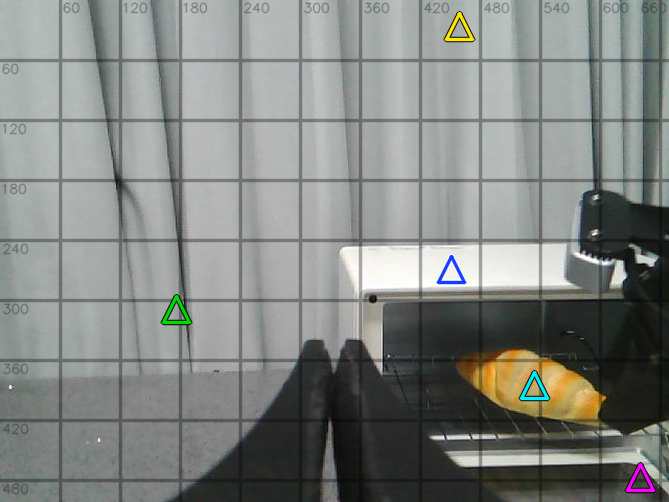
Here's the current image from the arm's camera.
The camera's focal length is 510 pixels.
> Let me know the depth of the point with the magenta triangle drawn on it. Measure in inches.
19.0 inches
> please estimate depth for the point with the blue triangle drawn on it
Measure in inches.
20.8 inches
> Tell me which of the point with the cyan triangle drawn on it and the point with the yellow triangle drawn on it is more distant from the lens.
The point with the yellow triangle drawn on it
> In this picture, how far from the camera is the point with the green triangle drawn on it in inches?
29.4 inches
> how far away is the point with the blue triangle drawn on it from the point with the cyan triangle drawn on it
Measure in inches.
5.2 inches
